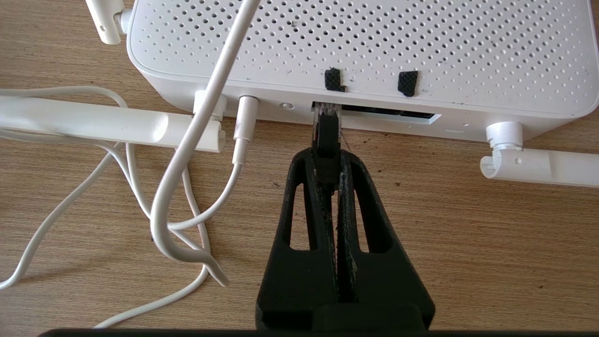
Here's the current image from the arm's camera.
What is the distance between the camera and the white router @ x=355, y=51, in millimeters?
122 millimeters
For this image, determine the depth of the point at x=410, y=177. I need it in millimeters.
149 millimeters
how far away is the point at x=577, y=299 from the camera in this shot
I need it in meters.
0.138 meters
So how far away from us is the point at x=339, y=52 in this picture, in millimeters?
122 millimeters
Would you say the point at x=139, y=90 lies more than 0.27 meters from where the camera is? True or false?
false
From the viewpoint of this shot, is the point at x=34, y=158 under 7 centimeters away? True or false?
false
